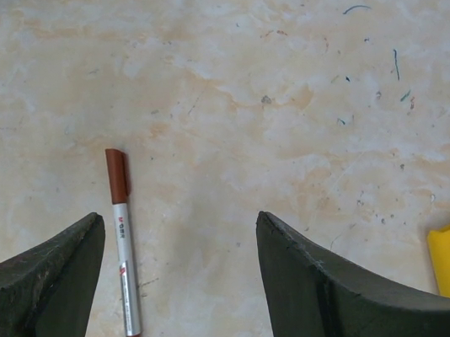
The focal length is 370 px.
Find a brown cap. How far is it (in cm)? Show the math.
Pixel: (114, 155)
Endpoints: (114, 149), (121, 203)
Span in the image = √((121 − 114)² + (203 − 149)²) = 54 px
Real span ≈ 4.0 cm
Distance = focal length × real span ÷ span in the image = 370 × 4.0 ÷ 54 = 27.4 cm
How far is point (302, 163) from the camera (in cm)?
27.0
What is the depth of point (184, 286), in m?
0.26
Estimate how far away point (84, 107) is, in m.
0.29
